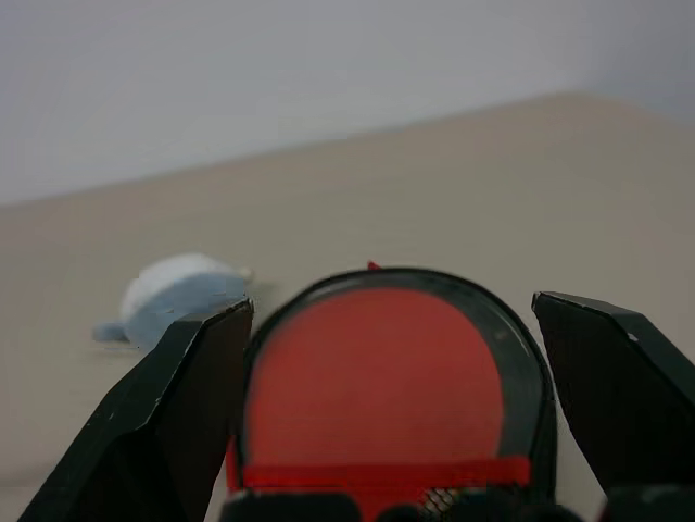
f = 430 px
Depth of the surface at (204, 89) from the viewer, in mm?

Its depth is about 577 mm.

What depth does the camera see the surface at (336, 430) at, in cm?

Close to 18.9 cm.

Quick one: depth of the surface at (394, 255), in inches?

It's roughly 13.2 in from the lens.

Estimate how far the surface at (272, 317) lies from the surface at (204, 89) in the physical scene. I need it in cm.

Roughly 45.1 cm in a straight line.

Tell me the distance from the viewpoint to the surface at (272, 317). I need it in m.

0.241 m from the camera.

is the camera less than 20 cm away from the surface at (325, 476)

Yes

